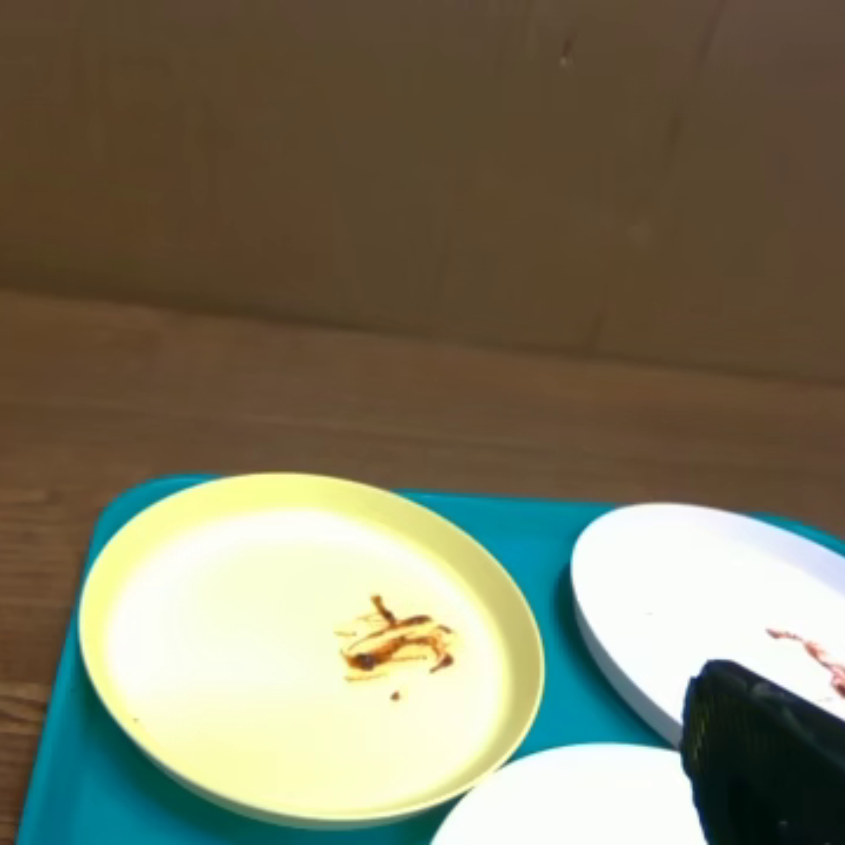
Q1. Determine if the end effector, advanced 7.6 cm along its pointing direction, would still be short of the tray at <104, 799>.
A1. Yes

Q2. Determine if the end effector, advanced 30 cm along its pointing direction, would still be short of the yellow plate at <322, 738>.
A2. No

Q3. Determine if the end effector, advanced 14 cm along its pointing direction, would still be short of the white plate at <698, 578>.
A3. Yes

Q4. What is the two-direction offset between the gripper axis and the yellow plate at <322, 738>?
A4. Move the gripper 0.2 cm to the right and 15.2 cm down.

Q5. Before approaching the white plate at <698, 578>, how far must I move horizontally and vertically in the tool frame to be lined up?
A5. The in-plane displacement from the gripper axis to the white plate at <698, 578> amounts to 19.6 cm to the right and 17.1 cm down.

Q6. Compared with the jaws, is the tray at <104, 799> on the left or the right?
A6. left

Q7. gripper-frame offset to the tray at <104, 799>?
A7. The TCP reaches the tray at <104, 799> after a tool-frame translation of 6.9 cm to the left, 14.7 cm down and 9.8 cm forward.

